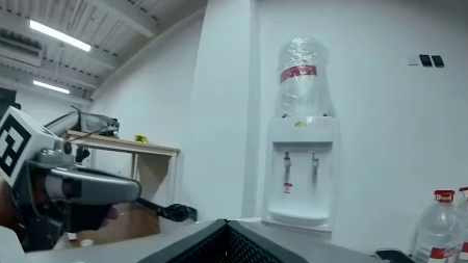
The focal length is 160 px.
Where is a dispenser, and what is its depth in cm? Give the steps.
Pixel: (303, 164)
Opposite edges: (266, 169), (338, 175)
Size in the image = sqrt((338 - 266)^2 + (175 - 169)^2) = 72 px
Actual size ≈ 29.4 cm
Distance = focal length * actual size / size in the image = 160 * 29.4 / 72 = 65.3 cm
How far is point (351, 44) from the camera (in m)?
0.897
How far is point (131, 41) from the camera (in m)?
2.788
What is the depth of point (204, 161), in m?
1.099
